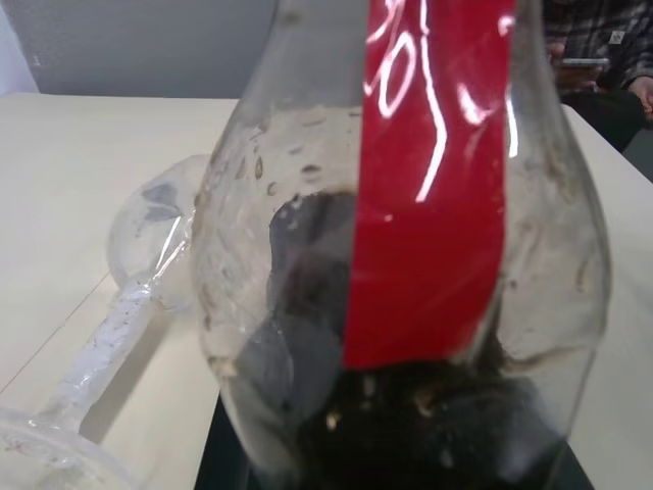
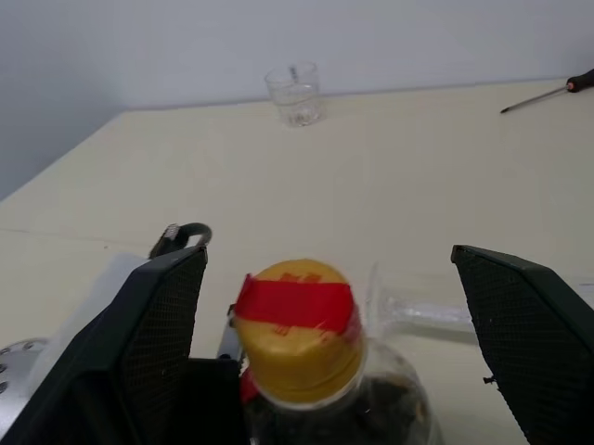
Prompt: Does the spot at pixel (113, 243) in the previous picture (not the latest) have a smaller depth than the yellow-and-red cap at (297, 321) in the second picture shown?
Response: No

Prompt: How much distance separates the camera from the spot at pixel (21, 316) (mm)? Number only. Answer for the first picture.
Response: 234

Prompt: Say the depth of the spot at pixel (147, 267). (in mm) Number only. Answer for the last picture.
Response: 78

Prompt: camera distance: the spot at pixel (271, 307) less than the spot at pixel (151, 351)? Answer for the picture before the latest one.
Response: Yes

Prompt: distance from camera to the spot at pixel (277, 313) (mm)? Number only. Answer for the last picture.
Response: 85

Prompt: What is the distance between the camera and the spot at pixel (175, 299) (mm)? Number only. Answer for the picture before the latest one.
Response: 204

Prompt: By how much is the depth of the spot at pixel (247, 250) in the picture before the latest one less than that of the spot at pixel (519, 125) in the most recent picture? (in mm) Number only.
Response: 271

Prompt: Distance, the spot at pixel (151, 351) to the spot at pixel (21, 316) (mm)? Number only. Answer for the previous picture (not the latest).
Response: 93

